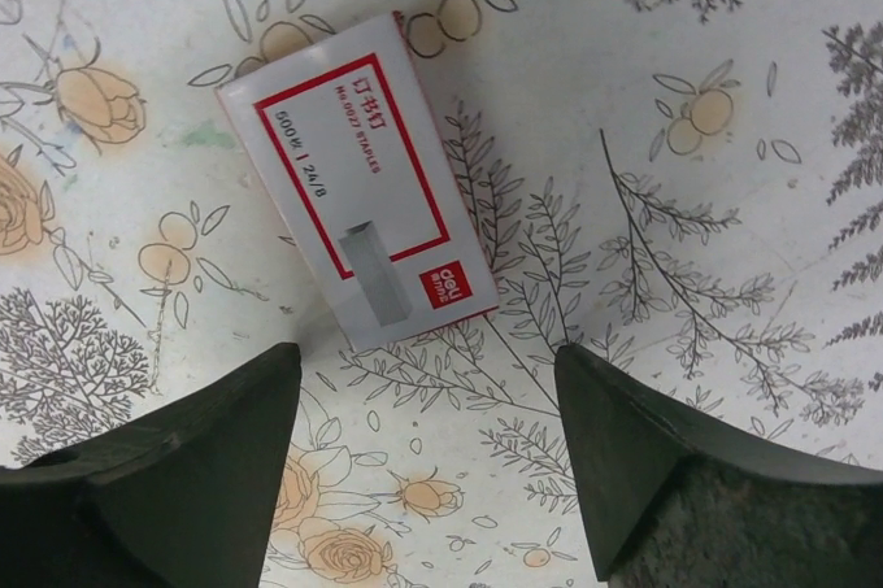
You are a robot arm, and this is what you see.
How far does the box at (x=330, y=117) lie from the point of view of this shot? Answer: 11.4 cm.
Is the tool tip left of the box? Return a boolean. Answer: False
